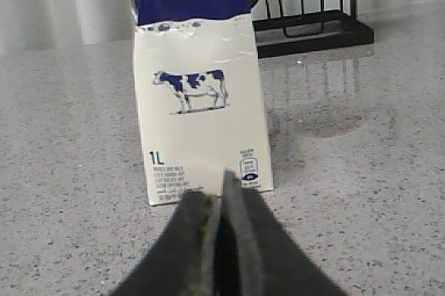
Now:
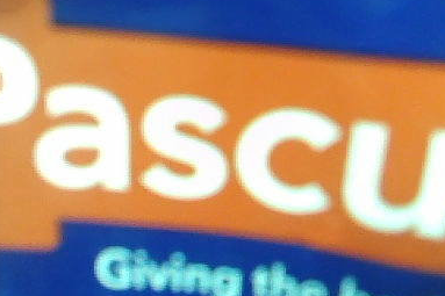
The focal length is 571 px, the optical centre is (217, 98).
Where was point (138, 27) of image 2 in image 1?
out of view
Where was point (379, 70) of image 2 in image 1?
out of view
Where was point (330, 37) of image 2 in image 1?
out of view
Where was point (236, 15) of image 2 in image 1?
out of view
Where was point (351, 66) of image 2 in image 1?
out of view
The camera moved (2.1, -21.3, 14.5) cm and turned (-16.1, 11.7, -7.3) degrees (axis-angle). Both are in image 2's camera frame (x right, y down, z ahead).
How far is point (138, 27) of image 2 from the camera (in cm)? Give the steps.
Match in image 1: out of view, so can't triangulate
Depth by eye ≈ 7.2 cm
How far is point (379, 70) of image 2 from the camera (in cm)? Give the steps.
Match in image 1: out of view, so can't triangulate
Depth by eye ≈ 6.8 cm
